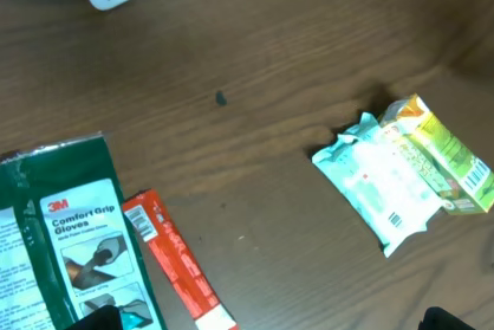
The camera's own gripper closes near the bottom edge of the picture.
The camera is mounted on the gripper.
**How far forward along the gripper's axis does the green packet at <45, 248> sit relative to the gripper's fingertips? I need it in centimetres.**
19.4 cm

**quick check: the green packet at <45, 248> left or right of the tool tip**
Left

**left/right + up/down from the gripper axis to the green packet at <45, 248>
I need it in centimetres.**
18.5 cm to the left; 11.1 cm down

